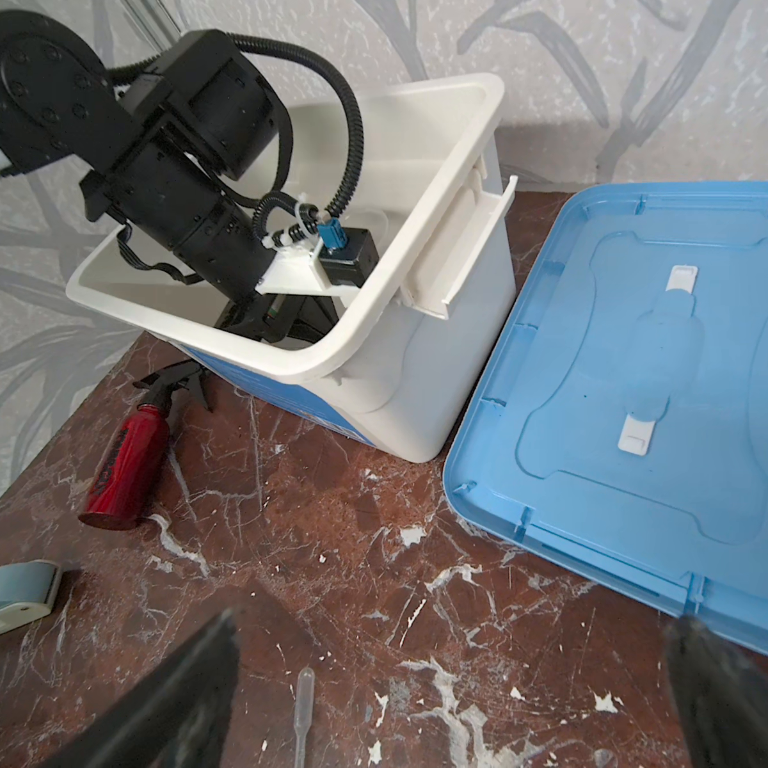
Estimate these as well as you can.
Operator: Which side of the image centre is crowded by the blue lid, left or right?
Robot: Right.
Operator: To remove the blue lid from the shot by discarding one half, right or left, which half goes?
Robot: Right.
